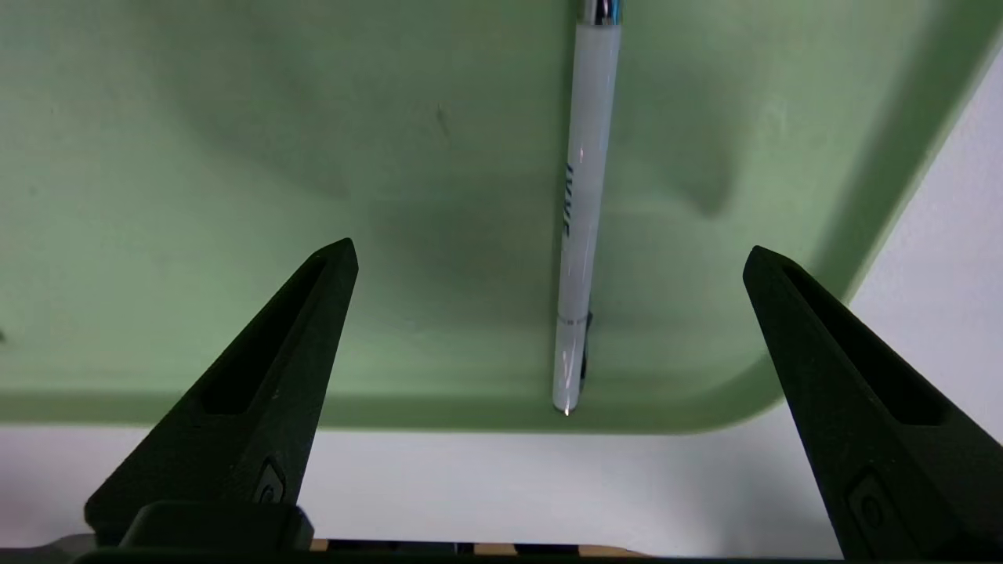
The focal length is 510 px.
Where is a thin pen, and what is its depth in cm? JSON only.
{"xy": [578, 234], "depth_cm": 14.0}
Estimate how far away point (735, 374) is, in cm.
18.0
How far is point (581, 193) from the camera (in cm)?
13.2
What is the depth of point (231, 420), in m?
0.068
